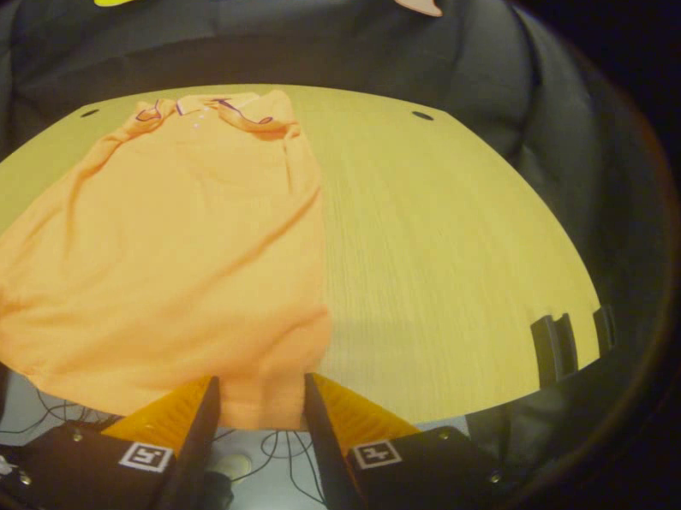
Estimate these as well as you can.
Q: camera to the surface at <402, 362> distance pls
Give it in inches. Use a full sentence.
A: The camera is separated from the surface at <402, 362> by 6.5 in.
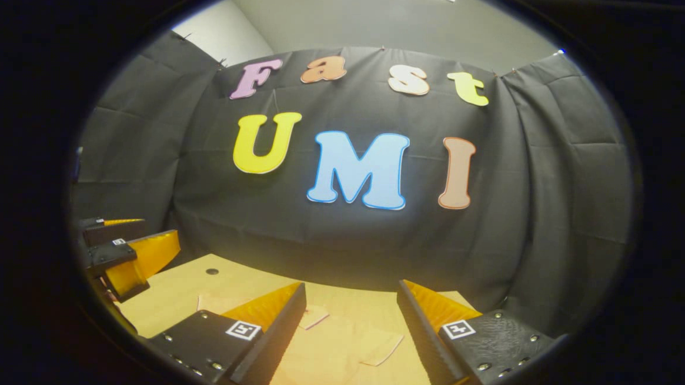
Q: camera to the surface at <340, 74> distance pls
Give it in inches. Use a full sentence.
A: The camera is separated from the surface at <340, 74> by 28.5 in.
